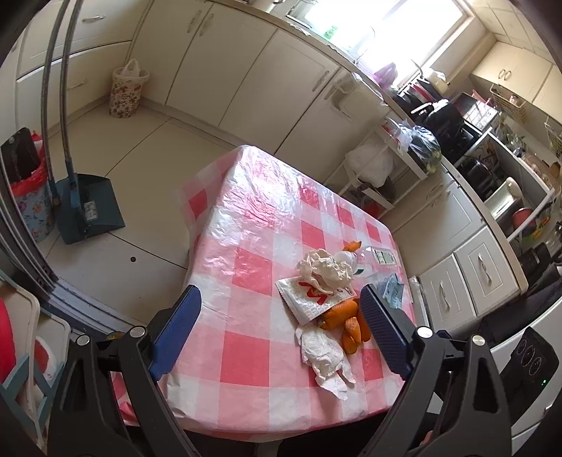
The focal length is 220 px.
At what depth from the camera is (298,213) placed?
1.348ft

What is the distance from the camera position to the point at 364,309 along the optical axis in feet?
0.337

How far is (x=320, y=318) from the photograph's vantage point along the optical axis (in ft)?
0.916

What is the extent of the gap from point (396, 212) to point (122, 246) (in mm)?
1373

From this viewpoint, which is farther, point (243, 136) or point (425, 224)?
point (243, 136)

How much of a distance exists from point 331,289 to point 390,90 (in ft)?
5.507

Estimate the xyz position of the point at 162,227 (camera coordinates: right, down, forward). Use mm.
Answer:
(-415, -2, 688)

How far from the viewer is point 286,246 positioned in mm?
339

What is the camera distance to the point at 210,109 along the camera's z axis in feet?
3.404

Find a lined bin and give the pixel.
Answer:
(30, 197)

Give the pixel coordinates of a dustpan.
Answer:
(88,207)

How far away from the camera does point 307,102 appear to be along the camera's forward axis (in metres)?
0.993

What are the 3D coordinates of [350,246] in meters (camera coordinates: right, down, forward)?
(0.142, 0.037, 0.421)

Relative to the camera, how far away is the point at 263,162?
447mm

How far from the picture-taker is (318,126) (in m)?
1.084

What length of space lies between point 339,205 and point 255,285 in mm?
344

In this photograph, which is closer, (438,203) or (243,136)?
(438,203)

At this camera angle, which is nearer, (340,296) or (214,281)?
(214,281)

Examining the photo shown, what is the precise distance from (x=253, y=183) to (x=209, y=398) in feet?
1.106
